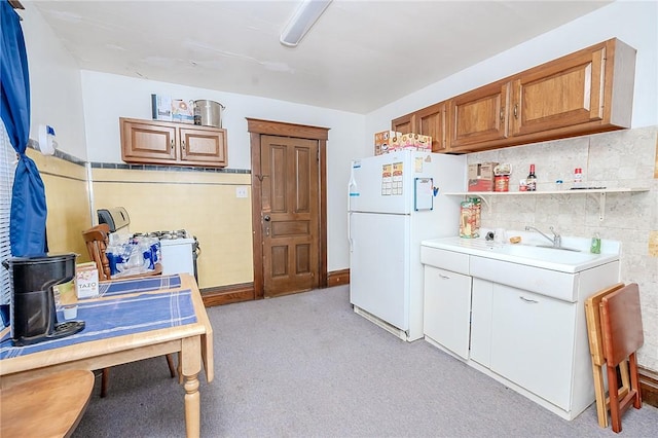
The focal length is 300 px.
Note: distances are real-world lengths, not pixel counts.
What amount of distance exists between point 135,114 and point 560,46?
389 centimetres

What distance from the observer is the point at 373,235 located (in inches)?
115

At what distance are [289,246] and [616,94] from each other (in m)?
3.34

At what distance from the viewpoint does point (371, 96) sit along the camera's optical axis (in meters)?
3.67

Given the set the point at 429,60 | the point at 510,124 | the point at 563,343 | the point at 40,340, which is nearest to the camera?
the point at 40,340

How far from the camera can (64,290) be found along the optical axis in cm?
165

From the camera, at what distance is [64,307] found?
4.42 feet

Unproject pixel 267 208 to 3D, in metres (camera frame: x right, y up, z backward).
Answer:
(-0.79, 0.14, -3.81)

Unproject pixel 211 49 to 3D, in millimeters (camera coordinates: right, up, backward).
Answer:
(-1007, 1446, -2529)

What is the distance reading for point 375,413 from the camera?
5.84 feet

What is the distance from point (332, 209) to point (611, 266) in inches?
118

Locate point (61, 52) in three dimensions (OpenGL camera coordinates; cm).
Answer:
(-215, 133, -237)

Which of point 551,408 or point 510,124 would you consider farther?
point 510,124

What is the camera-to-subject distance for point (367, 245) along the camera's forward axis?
3.02m

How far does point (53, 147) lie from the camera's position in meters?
1.85

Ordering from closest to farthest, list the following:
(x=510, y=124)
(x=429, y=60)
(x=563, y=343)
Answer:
(x=563, y=343)
(x=510, y=124)
(x=429, y=60)

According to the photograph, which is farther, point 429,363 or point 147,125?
point 147,125

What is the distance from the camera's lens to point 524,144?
241 cm

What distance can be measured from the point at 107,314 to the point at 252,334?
5.37 ft

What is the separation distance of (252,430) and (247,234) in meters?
2.38

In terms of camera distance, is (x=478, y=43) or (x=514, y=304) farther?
(x=478, y=43)

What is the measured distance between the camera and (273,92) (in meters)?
3.53

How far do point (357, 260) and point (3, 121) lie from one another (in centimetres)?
273
